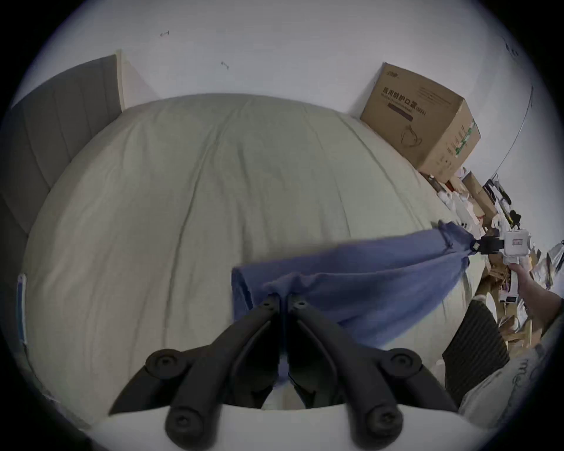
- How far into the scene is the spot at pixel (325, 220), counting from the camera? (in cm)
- 25.5 centimeters
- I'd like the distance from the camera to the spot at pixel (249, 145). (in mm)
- 345 millimeters
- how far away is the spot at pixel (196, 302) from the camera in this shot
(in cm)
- 14.8 centimeters
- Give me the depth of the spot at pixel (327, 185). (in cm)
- 31.4 centimeters
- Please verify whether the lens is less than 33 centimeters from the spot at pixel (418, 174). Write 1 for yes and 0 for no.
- 0
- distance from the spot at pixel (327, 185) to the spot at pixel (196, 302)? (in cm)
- 29.2 centimeters
